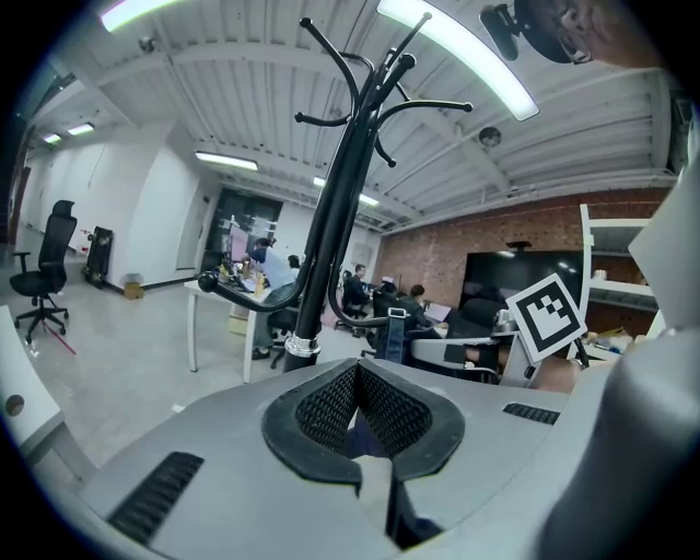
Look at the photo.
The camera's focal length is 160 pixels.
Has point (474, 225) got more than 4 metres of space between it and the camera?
No.
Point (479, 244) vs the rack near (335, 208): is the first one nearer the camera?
No.
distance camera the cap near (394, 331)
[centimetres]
Approx. 21.0 centimetres.
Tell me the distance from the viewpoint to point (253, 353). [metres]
Approx. 1.482 metres.
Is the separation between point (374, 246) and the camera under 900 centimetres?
Yes.
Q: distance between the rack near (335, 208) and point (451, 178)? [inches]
Approx. 111.7 inches.
